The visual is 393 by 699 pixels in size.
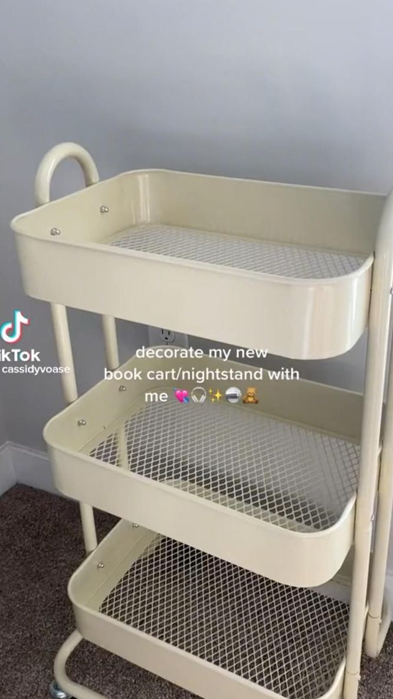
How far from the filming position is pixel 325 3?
954 mm

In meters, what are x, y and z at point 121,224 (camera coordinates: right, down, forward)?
(-0.13, -0.21, 1.12)

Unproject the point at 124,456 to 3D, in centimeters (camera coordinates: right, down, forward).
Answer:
(-13, 19, 115)

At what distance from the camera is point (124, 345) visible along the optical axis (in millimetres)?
1445

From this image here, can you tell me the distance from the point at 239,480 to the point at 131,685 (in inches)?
18.8

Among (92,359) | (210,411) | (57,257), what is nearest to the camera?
(57,257)

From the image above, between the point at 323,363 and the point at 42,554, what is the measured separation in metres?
0.85

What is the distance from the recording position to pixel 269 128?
1077mm

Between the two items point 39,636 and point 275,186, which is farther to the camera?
point 39,636

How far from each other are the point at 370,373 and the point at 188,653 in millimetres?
570

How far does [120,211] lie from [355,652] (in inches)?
31.4

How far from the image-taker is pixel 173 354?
1243 millimetres

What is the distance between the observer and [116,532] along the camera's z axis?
1.31 metres

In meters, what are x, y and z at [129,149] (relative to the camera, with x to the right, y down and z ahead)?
(-0.12, -0.37, 1.22)

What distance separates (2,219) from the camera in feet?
4.74

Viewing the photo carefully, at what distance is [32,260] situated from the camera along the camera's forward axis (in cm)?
88

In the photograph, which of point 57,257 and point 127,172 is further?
point 127,172

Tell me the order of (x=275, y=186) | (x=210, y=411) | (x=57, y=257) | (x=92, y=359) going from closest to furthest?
(x=57, y=257) < (x=275, y=186) < (x=210, y=411) < (x=92, y=359)

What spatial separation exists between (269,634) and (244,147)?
2.92 ft

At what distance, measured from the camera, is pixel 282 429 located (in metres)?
1.17

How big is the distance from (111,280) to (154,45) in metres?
0.51

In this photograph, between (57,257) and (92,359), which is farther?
(92,359)

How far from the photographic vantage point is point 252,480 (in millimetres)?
1121
